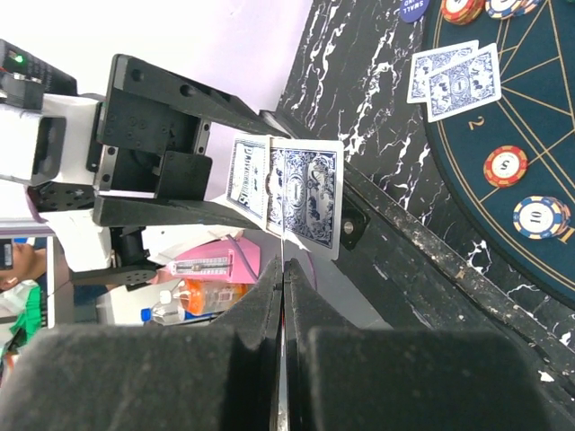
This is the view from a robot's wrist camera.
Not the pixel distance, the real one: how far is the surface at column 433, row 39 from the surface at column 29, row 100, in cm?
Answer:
Just about 44.0cm.
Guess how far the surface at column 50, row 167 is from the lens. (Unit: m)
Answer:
That's 0.221m.
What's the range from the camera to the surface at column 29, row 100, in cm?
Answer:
Its depth is about 19.4cm.
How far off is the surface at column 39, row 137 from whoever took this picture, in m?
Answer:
I'd say 0.201m.
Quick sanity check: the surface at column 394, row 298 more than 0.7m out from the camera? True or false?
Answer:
False
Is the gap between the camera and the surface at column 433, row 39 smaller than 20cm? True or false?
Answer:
False
